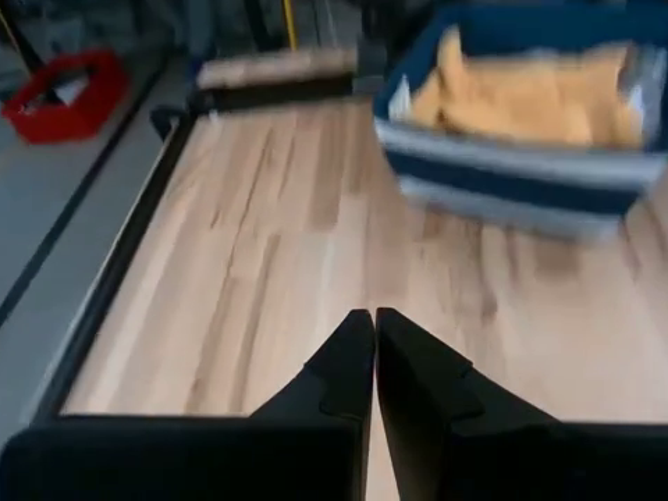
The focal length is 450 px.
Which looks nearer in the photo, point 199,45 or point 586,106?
point 586,106

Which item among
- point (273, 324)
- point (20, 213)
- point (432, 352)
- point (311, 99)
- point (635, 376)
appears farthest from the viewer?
point (20, 213)

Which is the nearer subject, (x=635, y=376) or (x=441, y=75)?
(x=635, y=376)

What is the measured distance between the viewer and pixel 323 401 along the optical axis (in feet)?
0.206

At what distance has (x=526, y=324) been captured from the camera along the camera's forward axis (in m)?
0.445

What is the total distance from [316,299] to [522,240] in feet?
0.796

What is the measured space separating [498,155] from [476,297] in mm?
147

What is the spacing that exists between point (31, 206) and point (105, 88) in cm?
89.0

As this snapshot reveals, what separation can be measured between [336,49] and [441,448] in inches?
36.25

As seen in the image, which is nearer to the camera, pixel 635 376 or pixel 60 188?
pixel 635 376

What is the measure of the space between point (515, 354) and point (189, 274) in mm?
392

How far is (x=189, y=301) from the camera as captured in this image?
546 millimetres

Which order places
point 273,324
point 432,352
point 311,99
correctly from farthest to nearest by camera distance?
point 311,99 → point 273,324 → point 432,352

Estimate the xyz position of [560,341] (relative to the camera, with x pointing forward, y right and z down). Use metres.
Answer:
(0.428, 0.214, 0.087)

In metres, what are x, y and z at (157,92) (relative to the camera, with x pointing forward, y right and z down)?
(2.759, -1.094, -0.979)

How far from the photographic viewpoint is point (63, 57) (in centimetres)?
278.4

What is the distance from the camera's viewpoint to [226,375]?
47.2 cm

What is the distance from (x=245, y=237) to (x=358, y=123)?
0.886ft

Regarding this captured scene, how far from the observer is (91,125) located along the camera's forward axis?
2529 millimetres

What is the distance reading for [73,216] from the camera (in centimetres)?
209.9

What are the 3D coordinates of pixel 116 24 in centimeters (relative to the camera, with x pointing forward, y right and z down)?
(326.1, -160.7, -166.6)

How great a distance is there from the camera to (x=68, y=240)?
1.989 m

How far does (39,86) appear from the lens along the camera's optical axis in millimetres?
2672
